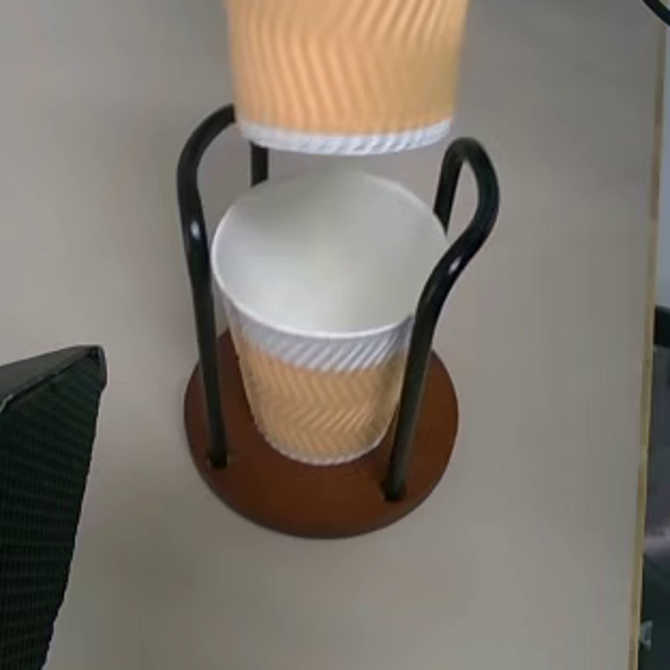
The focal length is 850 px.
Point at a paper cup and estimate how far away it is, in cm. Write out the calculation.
Location: (326, 255)
Opposite edges: (216, 281), (408, 340)
Apparent span = √((408 - 216)² + (340 - 281)²) = 201 px
True span ≈ 5.8 cm
Depth = focal length × true span / apparent span = 850 × 5.8 / 201 = 24.5 cm
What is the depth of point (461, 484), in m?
0.313
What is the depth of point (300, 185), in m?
0.275
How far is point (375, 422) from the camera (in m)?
0.287
